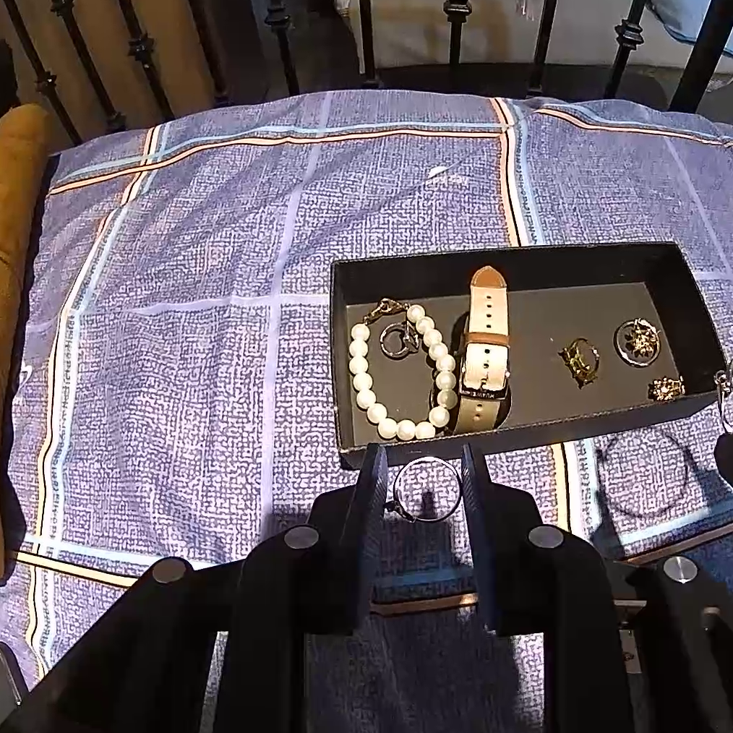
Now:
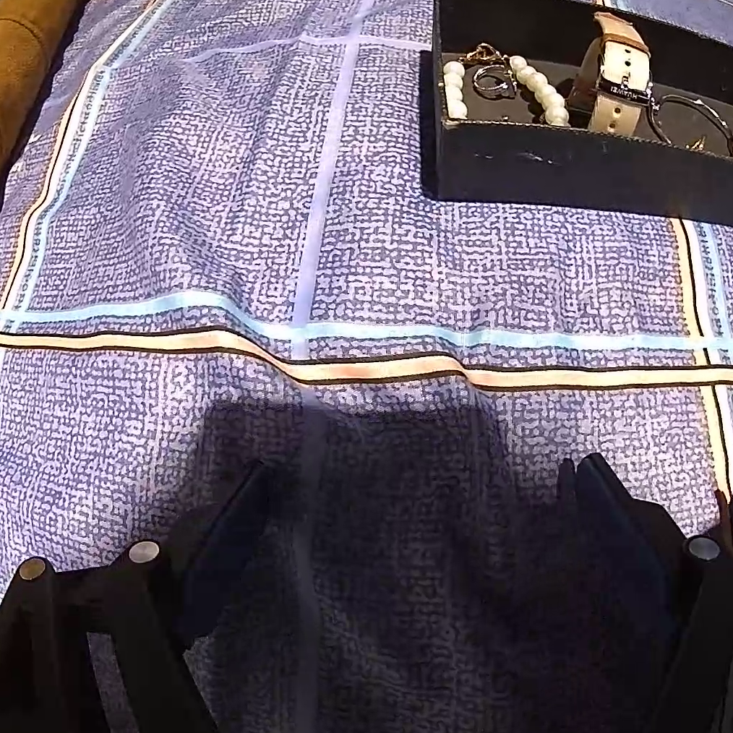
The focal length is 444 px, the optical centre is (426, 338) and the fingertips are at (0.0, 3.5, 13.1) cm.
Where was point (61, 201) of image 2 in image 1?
[66, 448]
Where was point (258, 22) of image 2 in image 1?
[195, 270]
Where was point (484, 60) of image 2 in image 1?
[388, 311]
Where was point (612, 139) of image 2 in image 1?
[474, 436]
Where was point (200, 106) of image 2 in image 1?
[161, 382]
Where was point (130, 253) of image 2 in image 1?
[136, 516]
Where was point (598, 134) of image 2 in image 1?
[461, 437]
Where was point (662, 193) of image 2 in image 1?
[540, 436]
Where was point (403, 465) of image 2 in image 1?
[344, 664]
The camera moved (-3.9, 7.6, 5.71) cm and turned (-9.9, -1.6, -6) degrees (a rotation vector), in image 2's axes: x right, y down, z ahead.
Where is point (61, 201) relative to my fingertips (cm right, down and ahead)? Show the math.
Same point in image 1: (66, 448)
Lens distortion: too large to triangulate
Estimated depth: about 15.4 cm
Right of the camera: about -17.8 cm
Down from the camera: about -6.7 cm
Offset = (right, down, depth) - fingertips = (-17.8, -6.7, 15.4) - (0.0, 3.5, 13.1) = (-17.8, -10.2, 2.3) cm
Would closing now pinch that exact spot? no
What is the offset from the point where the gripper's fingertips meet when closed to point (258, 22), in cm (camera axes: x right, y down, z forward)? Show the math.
Same point in image 1: (195, 270)
Lens distortion: too large to triangulate
Estimated depth: about 19.0 cm
Right of the camera: about -9.5 cm
Down from the camera: about -17.8 cm
Offset = (right, down, depth) - fingertips = (-9.5, -17.8, 19.0) - (0.0, 3.5, 13.1) = (-9.5, -21.3, 5.9) cm
Would closing now pinch that exact spot? no
